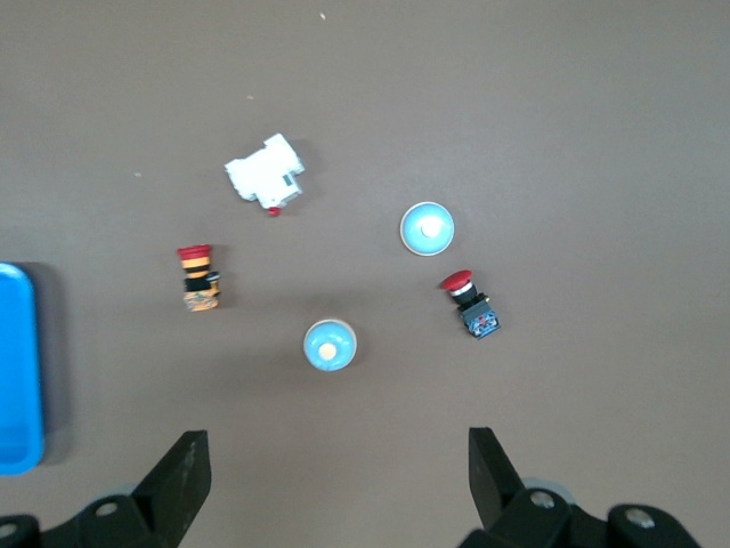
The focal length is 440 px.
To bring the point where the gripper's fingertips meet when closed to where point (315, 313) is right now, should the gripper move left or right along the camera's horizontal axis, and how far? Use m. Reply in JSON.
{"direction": "left", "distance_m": 0.054}

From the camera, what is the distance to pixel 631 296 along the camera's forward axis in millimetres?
541

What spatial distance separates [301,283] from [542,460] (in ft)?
1.249

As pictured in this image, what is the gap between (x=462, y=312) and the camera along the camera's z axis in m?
0.519

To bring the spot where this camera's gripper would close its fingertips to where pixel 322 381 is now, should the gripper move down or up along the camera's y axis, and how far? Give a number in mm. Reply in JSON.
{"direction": "down", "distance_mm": 74}

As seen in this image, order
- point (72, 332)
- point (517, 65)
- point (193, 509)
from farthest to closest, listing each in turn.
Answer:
point (72, 332) > point (517, 65) > point (193, 509)

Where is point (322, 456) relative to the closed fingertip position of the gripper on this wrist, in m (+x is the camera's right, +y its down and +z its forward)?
(-0.047, 0.172, 0.402)

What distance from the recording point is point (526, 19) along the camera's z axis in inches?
20.24

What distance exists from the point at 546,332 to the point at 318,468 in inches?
13.29

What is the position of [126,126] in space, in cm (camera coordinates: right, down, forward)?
(-29.3, -18.2, 53.2)

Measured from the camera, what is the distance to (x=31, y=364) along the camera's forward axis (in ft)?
1.726

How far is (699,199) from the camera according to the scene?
52.9 centimetres

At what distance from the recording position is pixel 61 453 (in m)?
0.570

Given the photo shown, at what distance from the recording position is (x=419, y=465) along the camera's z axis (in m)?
0.565

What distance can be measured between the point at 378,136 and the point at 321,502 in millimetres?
471

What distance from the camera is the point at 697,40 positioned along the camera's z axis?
51.2 cm

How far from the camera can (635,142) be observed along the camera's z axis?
1.720 feet

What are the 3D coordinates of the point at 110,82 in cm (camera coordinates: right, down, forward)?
(-31.1, -23.3, 52.7)

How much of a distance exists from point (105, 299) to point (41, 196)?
0.148 m

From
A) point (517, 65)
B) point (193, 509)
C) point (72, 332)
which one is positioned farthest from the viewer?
point (72, 332)

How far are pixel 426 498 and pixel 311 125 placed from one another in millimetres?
492

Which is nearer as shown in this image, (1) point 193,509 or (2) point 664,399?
(1) point 193,509

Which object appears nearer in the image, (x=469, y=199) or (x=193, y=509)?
(x=193, y=509)

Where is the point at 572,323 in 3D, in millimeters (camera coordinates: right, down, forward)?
(254, 59, 545)

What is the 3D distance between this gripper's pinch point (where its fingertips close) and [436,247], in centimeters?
39.0

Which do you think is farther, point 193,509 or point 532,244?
point 532,244

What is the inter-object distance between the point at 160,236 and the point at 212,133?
0.143 meters
